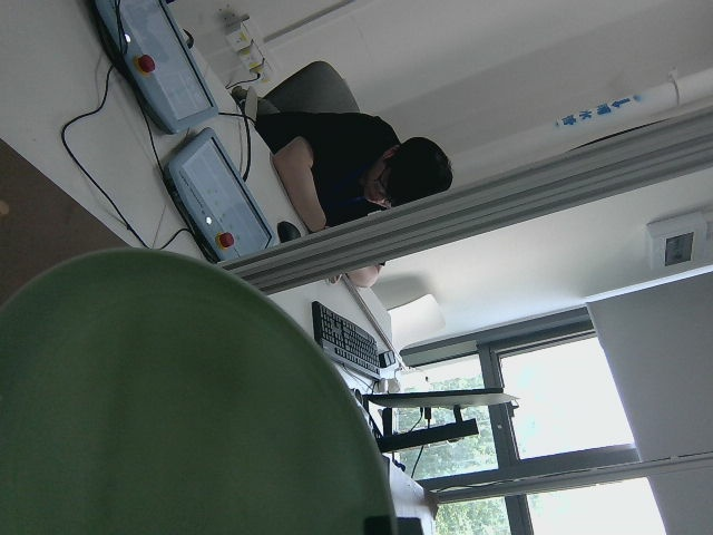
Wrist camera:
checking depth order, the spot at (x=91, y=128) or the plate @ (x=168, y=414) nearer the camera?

plate @ (x=168, y=414)

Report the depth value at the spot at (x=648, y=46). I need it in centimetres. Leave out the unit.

243.4

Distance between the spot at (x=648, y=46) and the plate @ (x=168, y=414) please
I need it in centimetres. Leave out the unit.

288.9

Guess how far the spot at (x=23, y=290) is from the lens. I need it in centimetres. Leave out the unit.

17.0

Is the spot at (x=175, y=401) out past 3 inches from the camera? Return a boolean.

True

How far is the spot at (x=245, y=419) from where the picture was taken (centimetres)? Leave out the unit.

19.7

